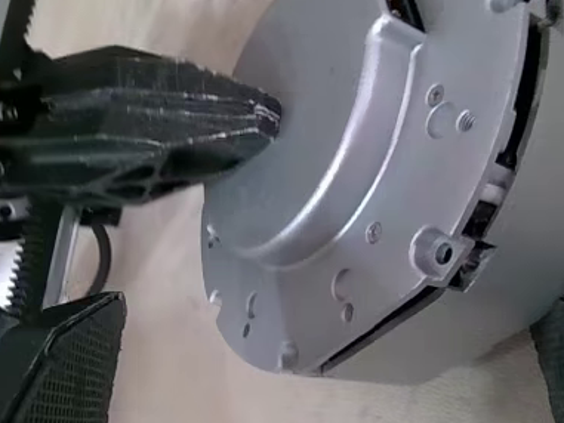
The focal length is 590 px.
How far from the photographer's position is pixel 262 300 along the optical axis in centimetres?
10.8

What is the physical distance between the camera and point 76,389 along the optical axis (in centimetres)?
7.5

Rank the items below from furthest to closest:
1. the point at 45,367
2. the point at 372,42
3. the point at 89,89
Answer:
the point at 89,89 → the point at 372,42 → the point at 45,367

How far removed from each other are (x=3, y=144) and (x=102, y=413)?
0.230 ft

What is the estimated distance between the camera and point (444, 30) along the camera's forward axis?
0.09m

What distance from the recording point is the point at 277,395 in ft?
0.55

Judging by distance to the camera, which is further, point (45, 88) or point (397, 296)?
point (45, 88)

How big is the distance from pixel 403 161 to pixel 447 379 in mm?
58

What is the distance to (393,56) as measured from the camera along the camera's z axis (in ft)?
0.29

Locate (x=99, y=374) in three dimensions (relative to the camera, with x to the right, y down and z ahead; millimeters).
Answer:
(-27, 25, 85)

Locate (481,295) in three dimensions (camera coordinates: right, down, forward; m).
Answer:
(0.028, 0.012, 0.081)

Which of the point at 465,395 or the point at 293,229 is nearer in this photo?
the point at 293,229

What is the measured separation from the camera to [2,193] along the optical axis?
13.7 cm

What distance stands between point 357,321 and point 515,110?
3.6 cm

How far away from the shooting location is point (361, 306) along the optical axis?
0.09m

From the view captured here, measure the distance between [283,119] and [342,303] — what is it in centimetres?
3.6

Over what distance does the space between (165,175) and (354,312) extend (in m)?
0.05

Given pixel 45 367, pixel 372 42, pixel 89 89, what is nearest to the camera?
pixel 45 367

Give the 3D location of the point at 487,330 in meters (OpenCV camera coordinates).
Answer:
(0.032, 0.018, 0.089)

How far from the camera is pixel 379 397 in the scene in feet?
0.44

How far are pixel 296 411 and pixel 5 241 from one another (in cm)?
9.2

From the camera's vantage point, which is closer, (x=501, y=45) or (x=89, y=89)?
(x=501, y=45)

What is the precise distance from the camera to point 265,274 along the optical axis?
109mm
